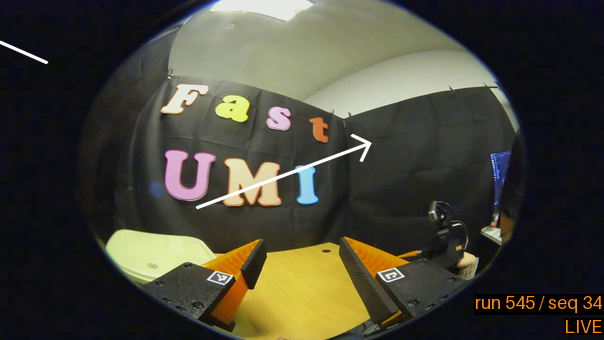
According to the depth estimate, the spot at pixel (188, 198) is 547mm from the camera.
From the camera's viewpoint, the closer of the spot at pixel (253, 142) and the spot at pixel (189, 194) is the spot at pixel (189, 194).
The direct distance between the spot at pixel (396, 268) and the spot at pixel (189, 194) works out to 770mm.
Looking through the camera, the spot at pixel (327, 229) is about 949mm away.
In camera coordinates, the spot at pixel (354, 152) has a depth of 1178mm.
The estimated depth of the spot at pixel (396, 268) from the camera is 61mm.
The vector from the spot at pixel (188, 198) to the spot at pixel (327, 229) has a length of 865mm.
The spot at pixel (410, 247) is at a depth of 683mm.
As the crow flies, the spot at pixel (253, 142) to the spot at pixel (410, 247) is 1291mm.
